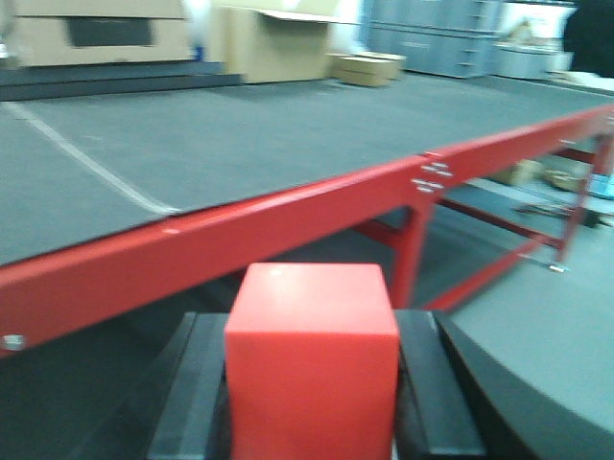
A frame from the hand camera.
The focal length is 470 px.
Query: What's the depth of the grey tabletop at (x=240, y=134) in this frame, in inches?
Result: Estimated at 44.3 in.
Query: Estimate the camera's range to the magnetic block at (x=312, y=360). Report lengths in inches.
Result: Roughly 3.6 in from the viewpoint.
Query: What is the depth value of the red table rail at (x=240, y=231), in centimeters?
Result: About 74.0 cm from the camera.
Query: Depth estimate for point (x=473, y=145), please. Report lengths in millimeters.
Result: Point (x=473, y=145) sits about 1207 mm away.
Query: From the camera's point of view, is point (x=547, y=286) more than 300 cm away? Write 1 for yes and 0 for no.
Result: 0
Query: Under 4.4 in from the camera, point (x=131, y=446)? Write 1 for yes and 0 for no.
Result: 1
